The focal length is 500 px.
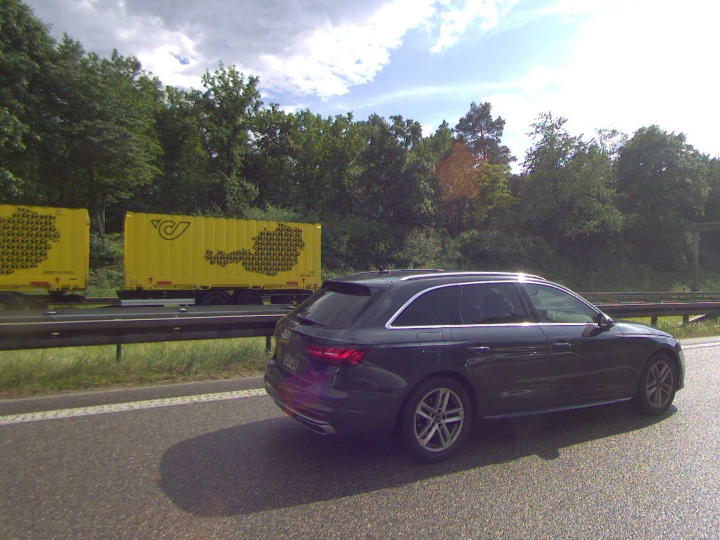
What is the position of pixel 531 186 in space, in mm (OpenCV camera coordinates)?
(16331, -7635, 45813)

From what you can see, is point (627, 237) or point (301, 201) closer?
point (301, 201)

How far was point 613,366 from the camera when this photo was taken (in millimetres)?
4689

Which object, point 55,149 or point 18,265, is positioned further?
point 55,149

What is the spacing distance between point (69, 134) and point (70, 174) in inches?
158

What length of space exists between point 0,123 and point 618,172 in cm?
6173

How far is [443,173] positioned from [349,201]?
529 inches

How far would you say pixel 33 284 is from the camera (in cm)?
1812

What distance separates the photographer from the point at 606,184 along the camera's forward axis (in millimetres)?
53963

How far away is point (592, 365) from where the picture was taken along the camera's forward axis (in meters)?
4.57

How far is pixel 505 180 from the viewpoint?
50733 mm

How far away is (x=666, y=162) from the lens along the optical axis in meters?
52.1

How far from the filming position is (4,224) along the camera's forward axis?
17241 millimetres

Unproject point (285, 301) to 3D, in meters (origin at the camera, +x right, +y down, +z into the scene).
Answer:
(-0.51, 0.21, 3.48)

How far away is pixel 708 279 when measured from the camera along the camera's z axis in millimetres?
53434

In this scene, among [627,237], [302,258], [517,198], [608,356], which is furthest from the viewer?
[627,237]

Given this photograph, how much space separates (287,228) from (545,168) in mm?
30907

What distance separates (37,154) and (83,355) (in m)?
26.3

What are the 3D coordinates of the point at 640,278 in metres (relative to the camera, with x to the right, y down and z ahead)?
(28.82, 0.78, 48.45)

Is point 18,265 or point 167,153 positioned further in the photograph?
point 167,153

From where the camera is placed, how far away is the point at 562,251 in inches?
1934

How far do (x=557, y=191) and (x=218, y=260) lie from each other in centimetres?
3462

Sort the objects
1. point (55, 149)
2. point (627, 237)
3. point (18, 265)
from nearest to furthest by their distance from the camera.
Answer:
point (18, 265)
point (55, 149)
point (627, 237)
